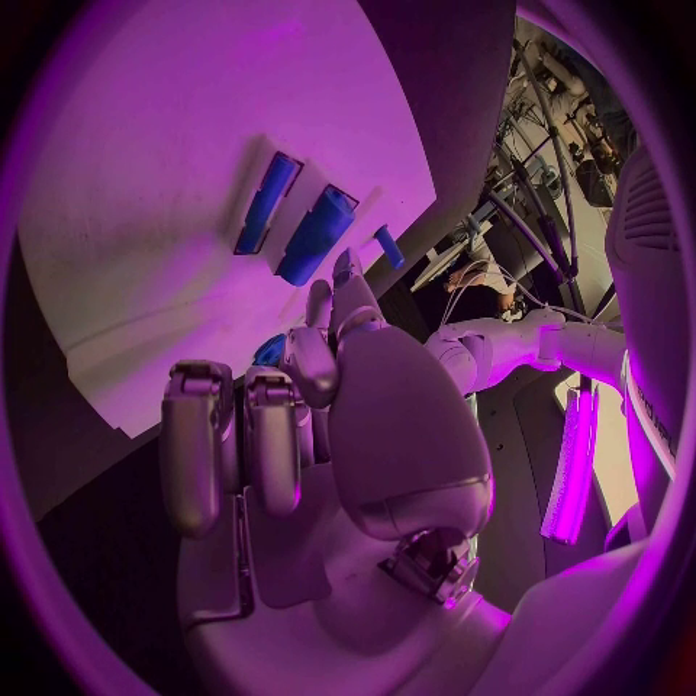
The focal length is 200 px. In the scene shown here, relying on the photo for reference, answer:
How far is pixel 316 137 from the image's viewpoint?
82 mm

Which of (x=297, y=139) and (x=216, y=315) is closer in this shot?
(x=297, y=139)

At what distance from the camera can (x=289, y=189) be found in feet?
0.287

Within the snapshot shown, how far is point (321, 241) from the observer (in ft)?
0.383

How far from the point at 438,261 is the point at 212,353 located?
158.9 cm

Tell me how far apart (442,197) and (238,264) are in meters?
0.321

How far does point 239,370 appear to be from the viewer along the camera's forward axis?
0.300 metres

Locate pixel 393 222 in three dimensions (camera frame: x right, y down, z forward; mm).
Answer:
(67, -129, 228)

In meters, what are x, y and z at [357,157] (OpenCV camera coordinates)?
(0.011, -0.105, 0.110)

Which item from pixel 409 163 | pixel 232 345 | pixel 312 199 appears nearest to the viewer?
pixel 312 199

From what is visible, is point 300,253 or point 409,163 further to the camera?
point 409,163

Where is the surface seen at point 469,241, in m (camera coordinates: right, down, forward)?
(0.894, -0.599, 1.130)

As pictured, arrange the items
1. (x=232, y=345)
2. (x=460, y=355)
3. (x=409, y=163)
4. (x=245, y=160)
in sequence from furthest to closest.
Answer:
(x=460, y=355) > (x=232, y=345) > (x=409, y=163) > (x=245, y=160)

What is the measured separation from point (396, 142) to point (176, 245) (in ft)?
0.523

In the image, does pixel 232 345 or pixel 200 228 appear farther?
pixel 232 345

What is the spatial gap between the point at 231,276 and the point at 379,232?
16.5 centimetres

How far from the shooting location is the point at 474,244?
3.551 feet

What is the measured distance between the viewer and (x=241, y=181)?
0.077 meters

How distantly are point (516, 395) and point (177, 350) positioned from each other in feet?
9.773

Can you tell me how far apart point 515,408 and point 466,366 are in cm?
248.6

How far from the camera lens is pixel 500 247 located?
996 millimetres

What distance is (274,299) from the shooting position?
203 mm

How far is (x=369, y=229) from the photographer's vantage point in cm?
20.1
